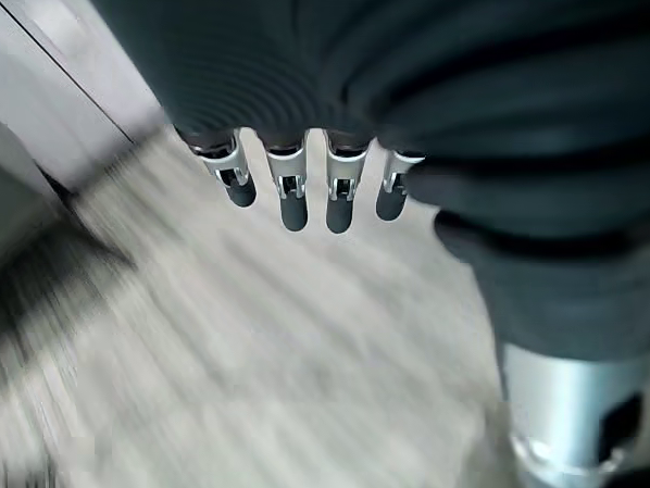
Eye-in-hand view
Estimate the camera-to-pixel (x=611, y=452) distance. Around 0.095 m
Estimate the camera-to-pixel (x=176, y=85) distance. Around 0.066 m
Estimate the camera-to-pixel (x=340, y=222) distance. Around 0.222 m
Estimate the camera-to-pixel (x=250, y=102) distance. Around 0.070 m
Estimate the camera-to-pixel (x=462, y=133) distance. Around 0.067 m
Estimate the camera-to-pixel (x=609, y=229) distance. Around 0.071 m
